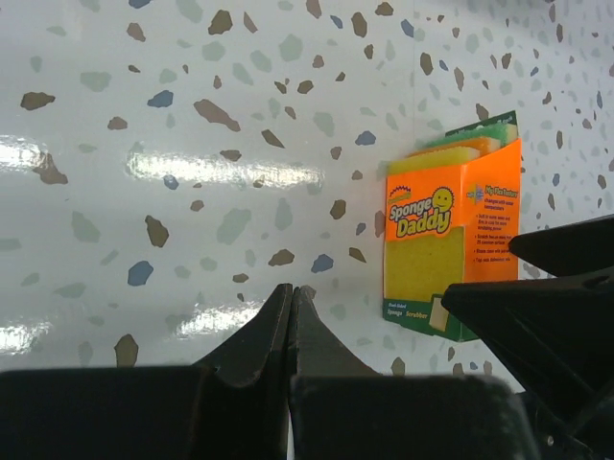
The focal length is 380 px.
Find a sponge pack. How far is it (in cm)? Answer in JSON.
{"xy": [453, 194], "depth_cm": 24.0}
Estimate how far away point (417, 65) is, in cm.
31.4
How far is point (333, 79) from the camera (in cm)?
27.5
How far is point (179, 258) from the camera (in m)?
0.23
